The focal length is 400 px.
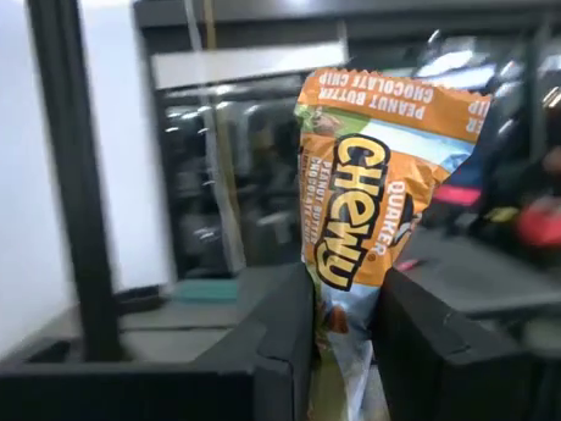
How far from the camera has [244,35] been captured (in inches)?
130.36

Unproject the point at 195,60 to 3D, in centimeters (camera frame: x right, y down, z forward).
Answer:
(-71.3, -127.4, 339.2)

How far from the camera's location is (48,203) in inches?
108.15

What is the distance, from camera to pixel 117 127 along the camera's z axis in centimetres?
303.6

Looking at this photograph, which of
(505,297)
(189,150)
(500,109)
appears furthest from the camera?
(189,150)

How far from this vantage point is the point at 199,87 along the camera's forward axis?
3.402 m

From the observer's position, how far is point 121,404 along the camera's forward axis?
0.118 feet

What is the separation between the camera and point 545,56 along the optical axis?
9.423 feet

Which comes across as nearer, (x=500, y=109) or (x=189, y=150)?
(x=500, y=109)

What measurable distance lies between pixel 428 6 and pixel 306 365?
355.0cm

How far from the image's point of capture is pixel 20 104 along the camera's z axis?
2609mm

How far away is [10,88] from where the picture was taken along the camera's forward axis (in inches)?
100.96

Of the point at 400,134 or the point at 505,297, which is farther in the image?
the point at 505,297

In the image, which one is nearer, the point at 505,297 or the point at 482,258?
the point at 505,297

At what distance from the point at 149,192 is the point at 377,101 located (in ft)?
10.925

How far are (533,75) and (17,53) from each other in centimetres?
363.3

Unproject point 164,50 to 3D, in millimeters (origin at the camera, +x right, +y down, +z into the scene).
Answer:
(-992, -1370, 3435)

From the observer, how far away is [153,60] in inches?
136.42

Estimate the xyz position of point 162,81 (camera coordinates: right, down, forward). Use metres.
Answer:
(-1.011, -1.118, 3.471)

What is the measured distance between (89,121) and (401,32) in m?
3.213

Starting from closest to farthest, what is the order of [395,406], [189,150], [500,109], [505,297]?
1. [395,406]
2. [505,297]
3. [500,109]
4. [189,150]

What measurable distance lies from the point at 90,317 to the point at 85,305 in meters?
0.014

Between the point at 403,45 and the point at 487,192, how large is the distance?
134.6 centimetres
